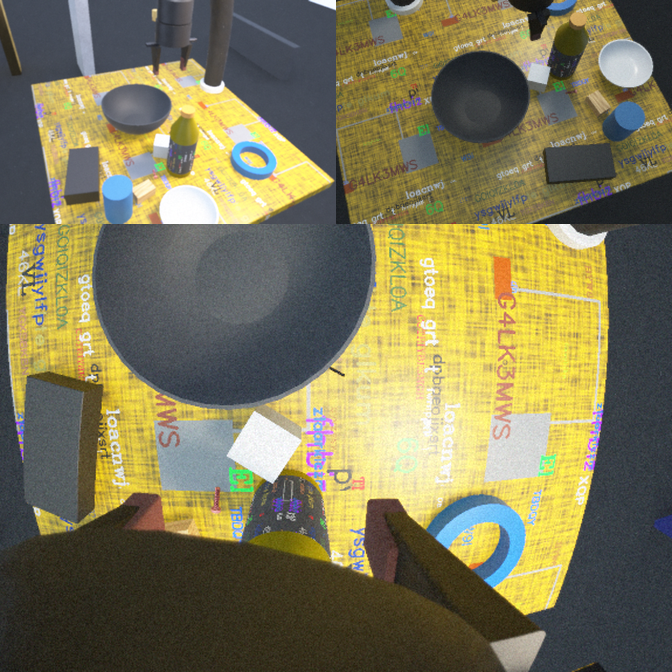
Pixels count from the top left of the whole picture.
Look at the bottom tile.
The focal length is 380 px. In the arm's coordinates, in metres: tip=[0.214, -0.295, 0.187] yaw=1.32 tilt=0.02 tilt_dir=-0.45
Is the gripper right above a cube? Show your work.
Cube: pixel (266, 443)
Going straight down, the gripper lands at: (287, 396)
Gap right in the image ≈ -0.014 m
Gap up in the image ≈ -0.029 m
Image right, in the arm's axes = (cos(yaw), sin(yaw)) = (cos(1.32), sin(1.32)) = (0.248, 0.969)
Image up, in the arm's axes = (-sin(yaw), cos(yaw)) = (-0.969, 0.248)
Move = gap right * image right + gap up * image up = -0.014 * (0.248, 0.969) + (-0.029) * (-0.969, 0.248) = (0.025, -0.021) m
Goal = tip + move = (0.214, -0.295) + (0.025, -0.021) = (0.239, -0.316) m
Length of the move = sqrt(0.025^2 + (-0.021)^2) = 0.033 m
Lined up (within 0.02 m)? 0.033 >= 0.02, so no
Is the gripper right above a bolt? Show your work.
Bolt: pixel (216, 502)
Going straight down, the gripper lands at: (287, 396)
Gap right in the image ≈ -0.066 m
Gap up in the image ≈ -0.098 m
Image right, in the arm's axes = (cos(yaw), sin(yaw)) = (cos(1.32), sin(1.32)) = (0.248, 0.969)
Image up, in the arm's axes = (-sin(yaw), cos(yaw)) = (-0.969, 0.248)
Move = gap right * image right + gap up * image up = -0.066 * (0.248, 0.969) + (-0.098) * (-0.969, 0.248) = (0.079, -0.088) m
Goal = tip + move = (0.214, -0.295) + (0.079, -0.088) = (0.293, -0.383) m
Length of the move = sqrt(0.079^2 + (-0.088)^2) = 0.118 m
Lined up (within 0.02 m)? 0.118 >= 0.02, so no
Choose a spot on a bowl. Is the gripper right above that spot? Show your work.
Bowl: pixel (234, 270)
Going straight down, the gripper lands at: (287, 396)
Gap right in the image ≈ -0.046 m
Gap up in the image ≈ 0.109 m
Image right, in the arm's axes = (cos(yaw), sin(yaw)) = (cos(1.32), sin(1.32)) = (0.248, 0.969)
Image up, in the arm's axes = (-sin(yaw), cos(yaw)) = (-0.969, 0.248)
Move = gap right * image right + gap up * image up = -0.046 * (0.248, 0.969) + 0.109 * (-0.969, 0.248) = (-0.117, -0.018) m
Goal = tip + move = (0.214, -0.295) + (-0.117, -0.018) = (0.097, -0.313) m
Length of the move = sqrt((-0.117)^2 + (-0.018)^2) = 0.118 m
Lined up (within 0.02 m)? 0.118 >= 0.02, so no
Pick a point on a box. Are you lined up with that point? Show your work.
Box: pixel (61, 444)
Going straight down, the gripper lands at: (287, 396)
Gap right in the image ≈ -0.207 m
Gap up in the image ≈ -0.039 m
Image right, in the arm's axes = (cos(yaw), sin(yaw)) = (cos(1.32), sin(1.32)) = (0.248, 0.969)
Image up, in the arm's axes = (-sin(yaw), cos(yaw)) = (-0.969, 0.248)
Move = gap right * image right + gap up * image up = -0.207 * (0.248, 0.969) + (-0.039) * (-0.969, 0.248) = (-0.014, -0.210) m
Goal = tip + move = (0.214, -0.295) + (-0.014, -0.210) = (0.200, -0.505) m
Length of the move = sqrt((-0.014)^2 + (-0.210)^2) = 0.210 m
Lined up (within 0.02 m)? 0.210 >= 0.02, so no
